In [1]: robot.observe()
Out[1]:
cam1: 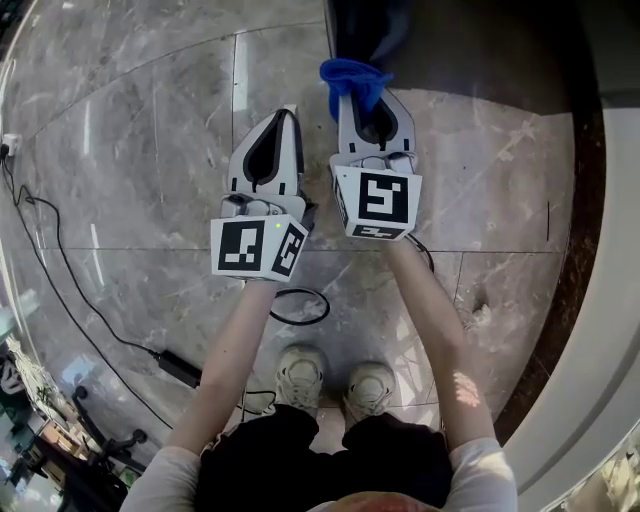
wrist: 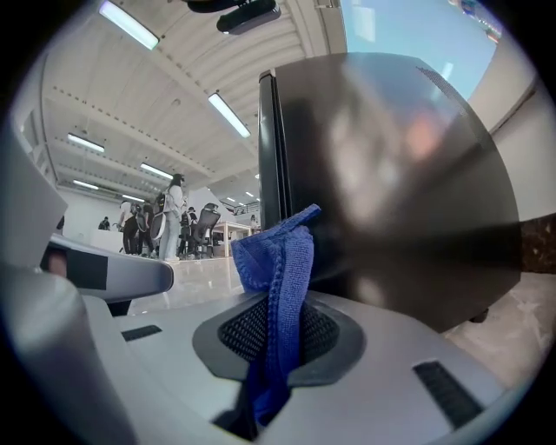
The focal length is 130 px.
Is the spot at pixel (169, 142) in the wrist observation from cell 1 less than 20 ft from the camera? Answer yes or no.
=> Yes
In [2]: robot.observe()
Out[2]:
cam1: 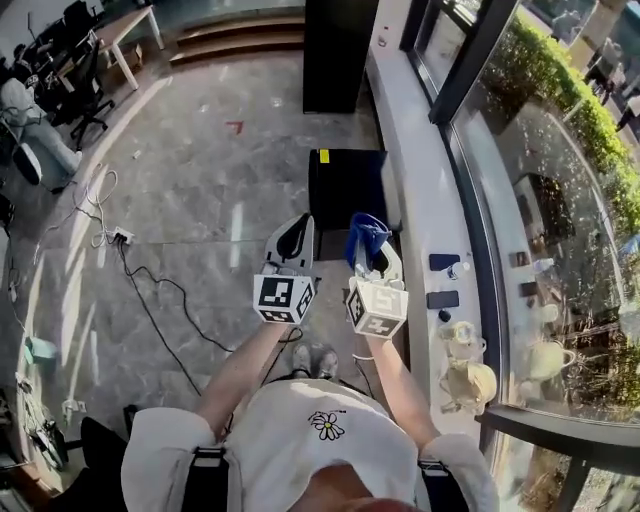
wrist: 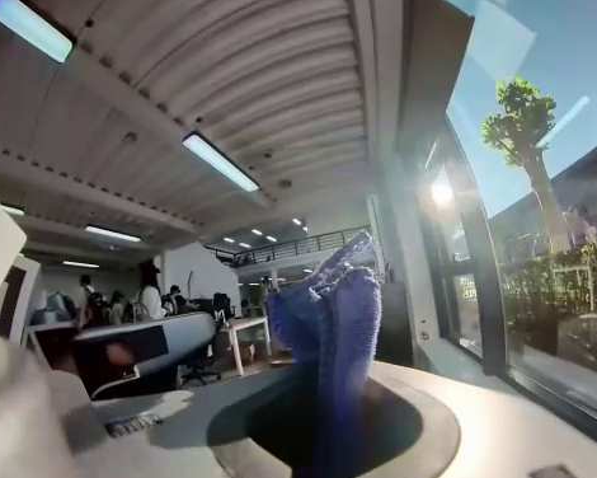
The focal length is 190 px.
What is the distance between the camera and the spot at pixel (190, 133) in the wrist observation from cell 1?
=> Roughly 8.7 ft from the viewpoint.
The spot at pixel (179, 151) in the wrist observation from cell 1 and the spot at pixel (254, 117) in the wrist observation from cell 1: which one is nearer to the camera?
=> It looks like the spot at pixel (254, 117) in the wrist observation from cell 1 is nearer.
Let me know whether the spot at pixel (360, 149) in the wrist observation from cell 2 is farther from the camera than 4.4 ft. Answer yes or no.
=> Yes
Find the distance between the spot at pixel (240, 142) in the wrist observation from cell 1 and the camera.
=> It's about 11.1 ft away.
